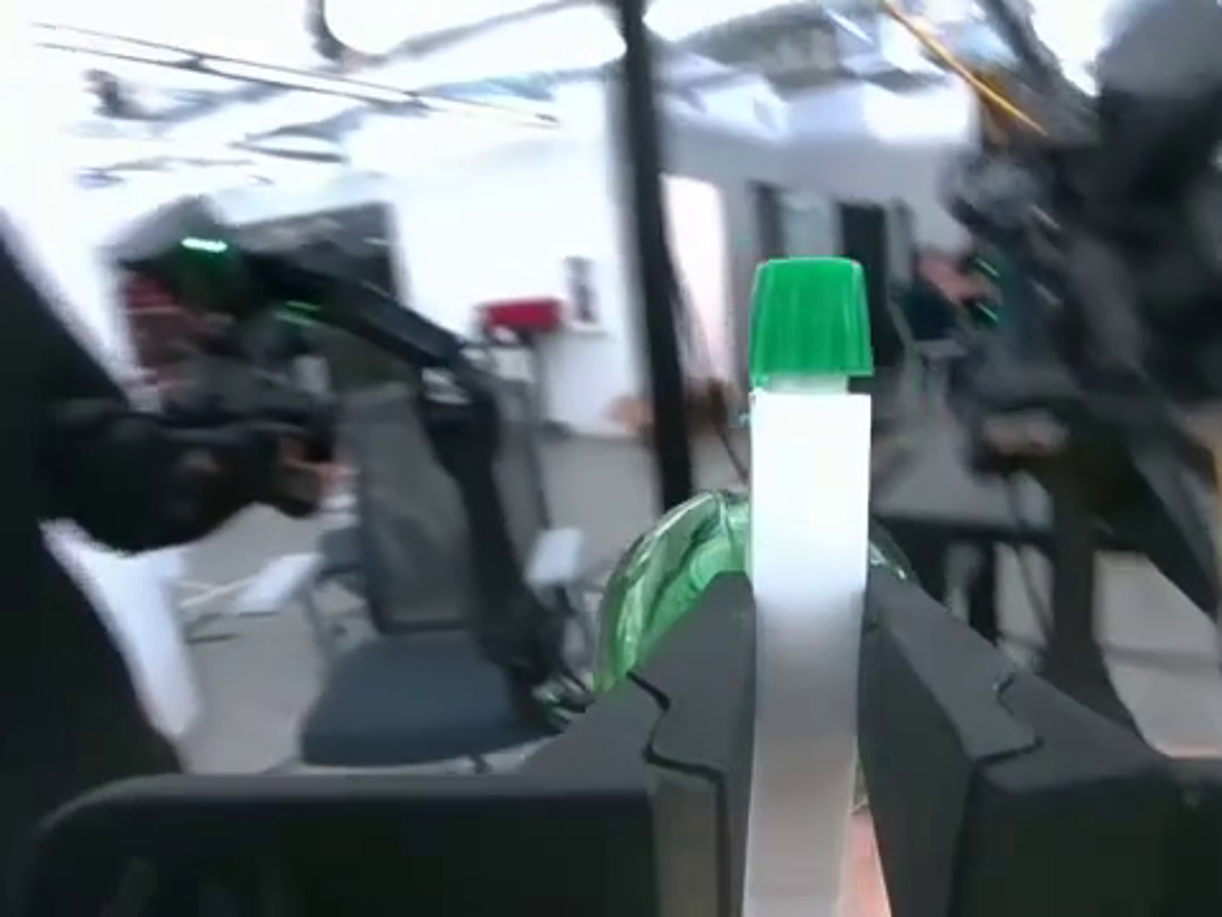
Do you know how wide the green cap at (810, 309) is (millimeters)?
13 mm.

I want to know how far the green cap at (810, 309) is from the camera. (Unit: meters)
0.096 m.

